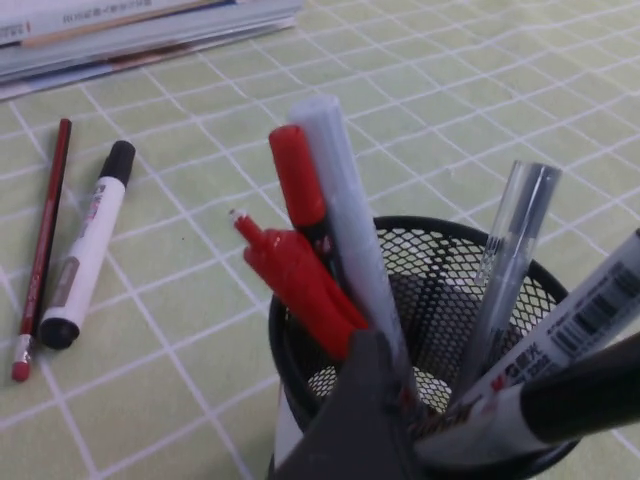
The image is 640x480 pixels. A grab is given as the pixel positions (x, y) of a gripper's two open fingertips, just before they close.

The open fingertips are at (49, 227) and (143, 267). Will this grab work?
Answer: No

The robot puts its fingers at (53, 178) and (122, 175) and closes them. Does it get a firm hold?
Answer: No

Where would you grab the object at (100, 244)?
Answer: [[62, 233], [136, 238]]

